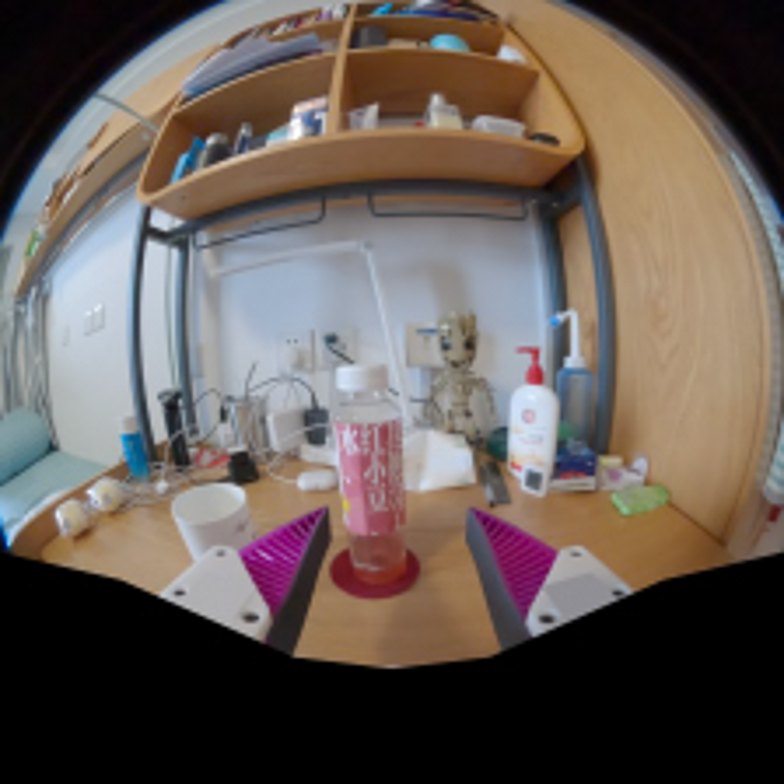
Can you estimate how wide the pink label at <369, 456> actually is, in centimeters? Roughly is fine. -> 4 cm
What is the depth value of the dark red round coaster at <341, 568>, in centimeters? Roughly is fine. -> 26 cm
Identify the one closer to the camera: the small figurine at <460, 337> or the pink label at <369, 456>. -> the pink label
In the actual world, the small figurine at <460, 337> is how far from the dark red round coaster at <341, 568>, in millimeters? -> 354 mm
